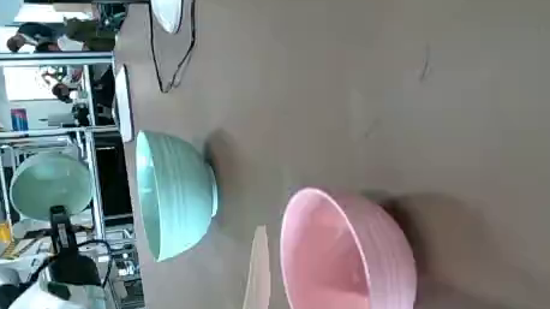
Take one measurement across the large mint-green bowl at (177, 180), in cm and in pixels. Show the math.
Actual size: about 16.7 cm
Edge pixels: (170, 136), (185, 250)
Apparent size = sqrt((185 - 170)^2 + (250 - 136)^2) = 115 px
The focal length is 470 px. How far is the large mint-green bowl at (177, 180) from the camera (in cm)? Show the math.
Distance from the camera = focal length * actual size / apparent size = 470 * 16.7 / 115 = 68.3 cm
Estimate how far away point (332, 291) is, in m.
0.352
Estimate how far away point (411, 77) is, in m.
0.285
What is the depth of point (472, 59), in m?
0.241
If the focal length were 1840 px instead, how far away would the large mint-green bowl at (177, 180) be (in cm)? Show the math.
Distance from the camera = focal length * actual size / apparent size = 1840 * 16.7 / 115 = 267.2 cm
